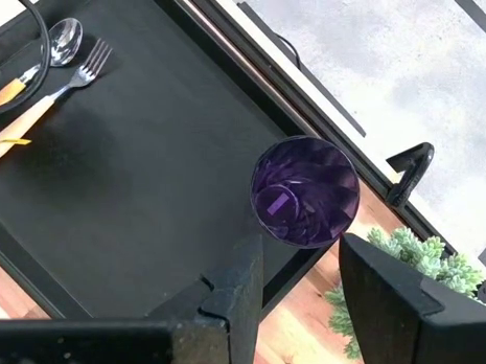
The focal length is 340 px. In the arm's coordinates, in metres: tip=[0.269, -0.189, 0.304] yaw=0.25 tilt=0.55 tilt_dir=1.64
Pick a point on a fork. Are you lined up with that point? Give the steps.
Fork: at (78, 76)
Going straight down, the gripper lands at: (254, 249)
Gap right in the image ≈ -0.219 m
Gap up in the image ≈ 0.208 m
Image right, in the arm's axes = (cos(yaw), sin(yaw)) = (cos(0.25), sin(0.25)) = (0.969, 0.247)
Image up, in the arm's axes = (-sin(yaw), cos(yaw)) = (-0.247, 0.969)
Move = gap right × image right + gap up × image up = -0.219 × (0.969, 0.247) + 0.208 × (-0.247, 0.969) = (-0.264, 0.147) m
New position = tip + move = (0.269, -0.189) + (-0.264, 0.147) = (0.005, -0.042) m
Distance to move = √((-0.264)² + 0.147²) = 0.302 m
Lined up (within 0.02 m)? 0.302 ≥ 0.02, so no
